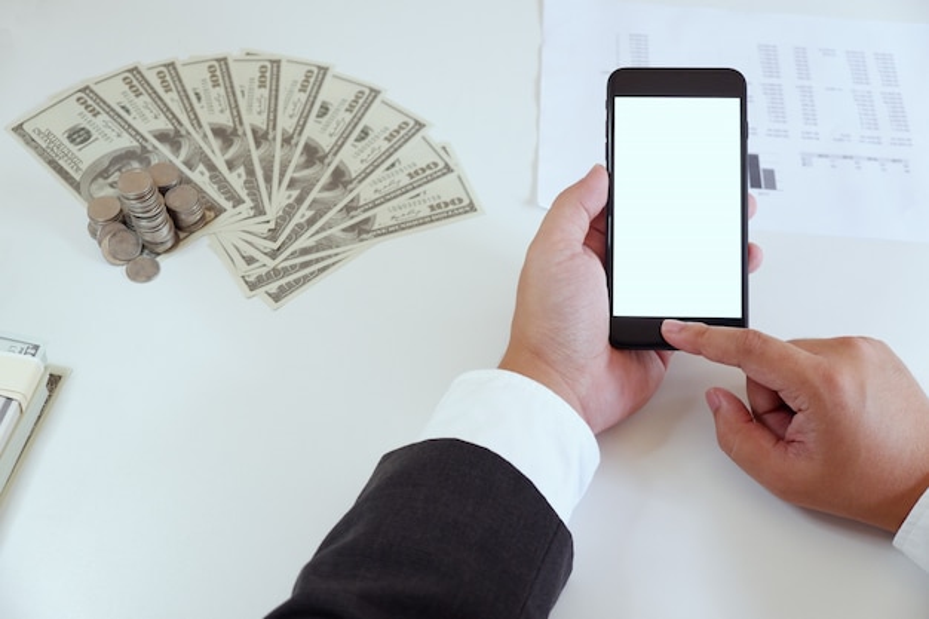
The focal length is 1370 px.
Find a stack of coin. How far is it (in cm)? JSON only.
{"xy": [147, 210], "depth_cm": 74.5}
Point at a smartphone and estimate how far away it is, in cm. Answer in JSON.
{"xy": [677, 201], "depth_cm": 70.6}
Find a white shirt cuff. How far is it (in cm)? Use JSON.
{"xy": [521, 432], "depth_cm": 64.9}
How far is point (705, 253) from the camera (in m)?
0.703
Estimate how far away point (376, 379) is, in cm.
71.8
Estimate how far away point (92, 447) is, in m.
0.693
